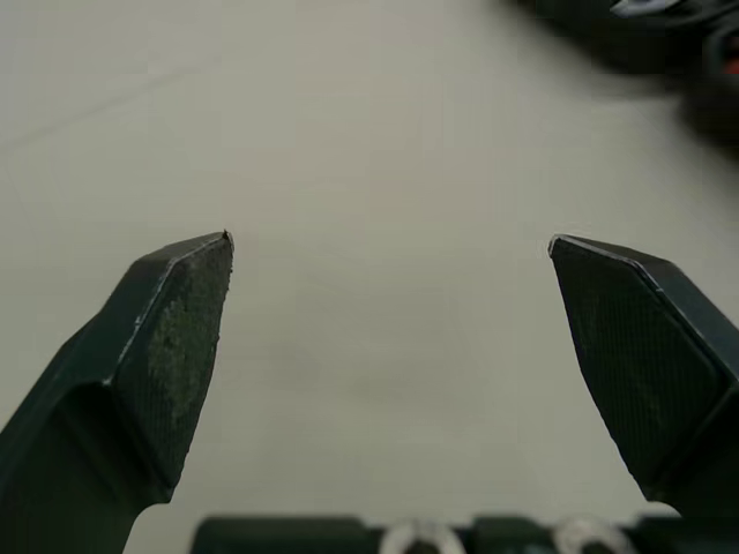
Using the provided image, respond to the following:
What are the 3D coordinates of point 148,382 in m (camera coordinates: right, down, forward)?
(-0.030, 0.014, 0.061)

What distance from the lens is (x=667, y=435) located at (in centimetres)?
6.2

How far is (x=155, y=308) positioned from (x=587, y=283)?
73 mm

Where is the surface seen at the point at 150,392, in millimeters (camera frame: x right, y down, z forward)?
(-30, 16, 61)

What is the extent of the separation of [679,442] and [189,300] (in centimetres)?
7.4

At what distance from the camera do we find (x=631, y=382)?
0.228ft

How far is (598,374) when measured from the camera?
0.079 metres

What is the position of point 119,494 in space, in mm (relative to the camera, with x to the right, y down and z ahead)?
(-34, 29, 61)

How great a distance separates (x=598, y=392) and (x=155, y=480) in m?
0.073

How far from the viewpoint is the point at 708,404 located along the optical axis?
5.6cm

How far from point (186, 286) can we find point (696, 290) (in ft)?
0.250

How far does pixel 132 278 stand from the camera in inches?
2.62

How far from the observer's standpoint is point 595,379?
3.16 inches

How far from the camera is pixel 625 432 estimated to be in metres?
0.071

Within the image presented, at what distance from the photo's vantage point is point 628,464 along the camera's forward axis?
0.231 ft

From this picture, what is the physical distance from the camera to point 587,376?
0.083 meters
